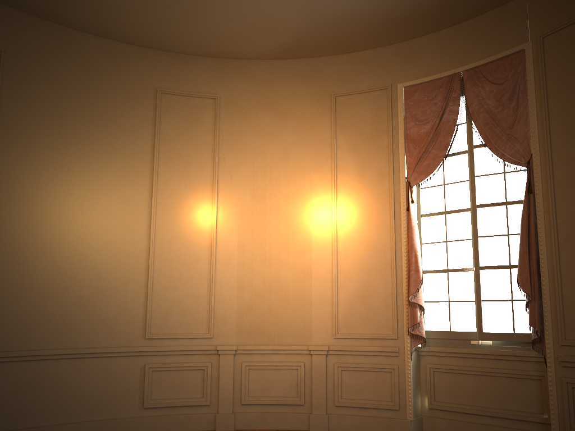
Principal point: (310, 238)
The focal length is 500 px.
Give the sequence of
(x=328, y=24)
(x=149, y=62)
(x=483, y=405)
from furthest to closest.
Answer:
(x=149, y=62)
(x=328, y=24)
(x=483, y=405)

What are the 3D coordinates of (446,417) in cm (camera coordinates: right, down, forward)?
(139, 183, 506)

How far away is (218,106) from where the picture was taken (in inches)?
230

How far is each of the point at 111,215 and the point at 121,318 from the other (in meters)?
1.10

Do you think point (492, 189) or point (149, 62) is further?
point (149, 62)

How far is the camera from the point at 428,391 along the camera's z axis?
17.0 feet

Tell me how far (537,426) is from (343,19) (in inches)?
173

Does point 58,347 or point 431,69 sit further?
point 431,69

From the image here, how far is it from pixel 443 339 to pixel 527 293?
110cm

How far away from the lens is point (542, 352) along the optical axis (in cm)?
453

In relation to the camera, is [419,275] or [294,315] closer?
[419,275]

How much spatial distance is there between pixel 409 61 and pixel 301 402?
12.9 ft

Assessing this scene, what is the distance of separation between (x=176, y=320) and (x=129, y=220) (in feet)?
3.91

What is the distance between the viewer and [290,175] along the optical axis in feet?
19.0

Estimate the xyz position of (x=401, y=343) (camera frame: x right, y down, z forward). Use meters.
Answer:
(0.94, 1.09, 5.17)

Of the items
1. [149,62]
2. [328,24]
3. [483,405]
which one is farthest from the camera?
[149,62]

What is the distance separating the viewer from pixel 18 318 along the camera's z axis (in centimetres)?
472

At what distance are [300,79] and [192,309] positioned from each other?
2.96 meters

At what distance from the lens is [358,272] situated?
17.9ft

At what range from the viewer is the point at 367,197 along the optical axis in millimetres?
5531

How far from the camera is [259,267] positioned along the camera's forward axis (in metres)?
5.63

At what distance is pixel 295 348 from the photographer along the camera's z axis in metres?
5.43

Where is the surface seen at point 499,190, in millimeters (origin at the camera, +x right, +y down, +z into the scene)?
(1866, -474, 4918)
